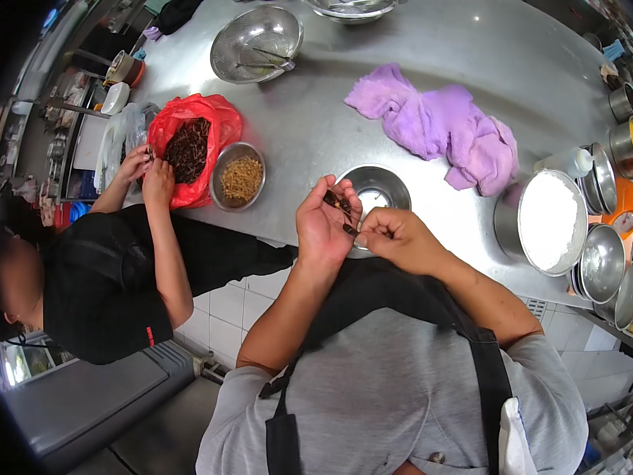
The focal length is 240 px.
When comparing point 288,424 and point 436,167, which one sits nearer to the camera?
point 288,424

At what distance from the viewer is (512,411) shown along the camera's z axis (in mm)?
109

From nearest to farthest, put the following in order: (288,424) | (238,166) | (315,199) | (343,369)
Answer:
1. (288,424)
2. (343,369)
3. (315,199)
4. (238,166)

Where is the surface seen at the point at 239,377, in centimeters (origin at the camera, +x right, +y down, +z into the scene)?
(-11.7, 20.1, 30.0)

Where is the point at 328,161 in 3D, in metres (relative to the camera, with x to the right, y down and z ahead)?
(0.024, -0.161, 0.502)

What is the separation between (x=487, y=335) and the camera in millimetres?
204

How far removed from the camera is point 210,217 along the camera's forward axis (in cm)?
60.4

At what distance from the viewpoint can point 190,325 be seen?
1721 mm

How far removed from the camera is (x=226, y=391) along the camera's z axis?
0.27 m

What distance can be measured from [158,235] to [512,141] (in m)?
0.79

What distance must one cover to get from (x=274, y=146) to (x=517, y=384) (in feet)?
1.99

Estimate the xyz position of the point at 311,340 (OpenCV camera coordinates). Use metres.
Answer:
(-0.008, 0.121, 0.270)

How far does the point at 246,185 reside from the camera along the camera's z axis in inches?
21.16

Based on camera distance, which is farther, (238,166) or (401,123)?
(238,166)

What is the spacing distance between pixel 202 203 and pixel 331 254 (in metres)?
0.42

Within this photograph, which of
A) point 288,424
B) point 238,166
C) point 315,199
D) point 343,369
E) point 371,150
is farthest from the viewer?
point 238,166

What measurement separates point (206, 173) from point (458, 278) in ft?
1.73

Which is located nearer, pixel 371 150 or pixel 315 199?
pixel 315 199

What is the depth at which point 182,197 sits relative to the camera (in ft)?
1.71

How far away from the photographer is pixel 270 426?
0.547 feet

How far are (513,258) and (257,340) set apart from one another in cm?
53.6

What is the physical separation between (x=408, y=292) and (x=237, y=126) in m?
0.53

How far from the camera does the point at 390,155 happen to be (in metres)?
0.47
